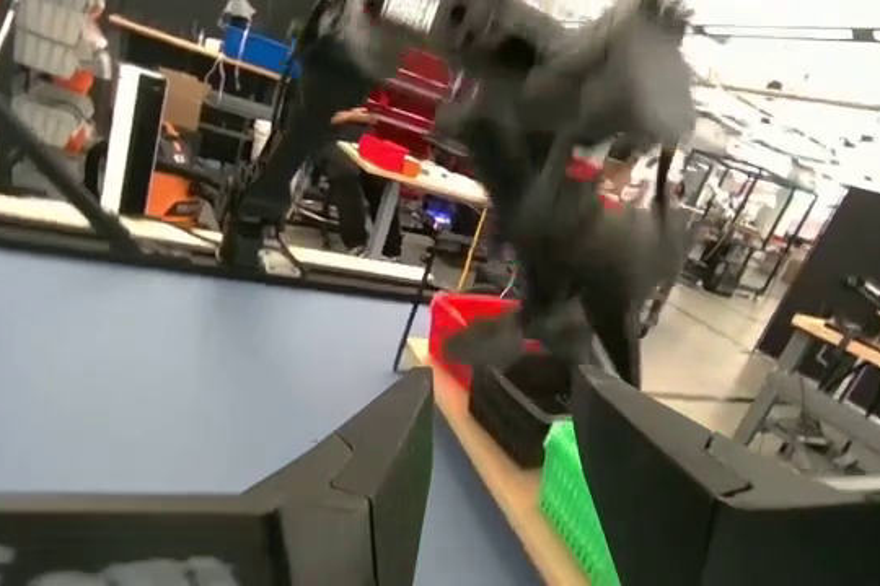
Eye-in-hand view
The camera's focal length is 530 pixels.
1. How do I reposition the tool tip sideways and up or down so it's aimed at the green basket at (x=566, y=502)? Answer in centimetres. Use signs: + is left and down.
(-7.0, 21.0)
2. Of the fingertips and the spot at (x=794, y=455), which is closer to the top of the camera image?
the fingertips
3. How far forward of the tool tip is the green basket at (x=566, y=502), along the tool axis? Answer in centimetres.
20.0
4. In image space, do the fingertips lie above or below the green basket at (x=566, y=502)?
above
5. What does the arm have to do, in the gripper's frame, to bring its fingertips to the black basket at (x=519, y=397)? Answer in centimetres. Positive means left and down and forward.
(-4.5, 17.7, 28.4)
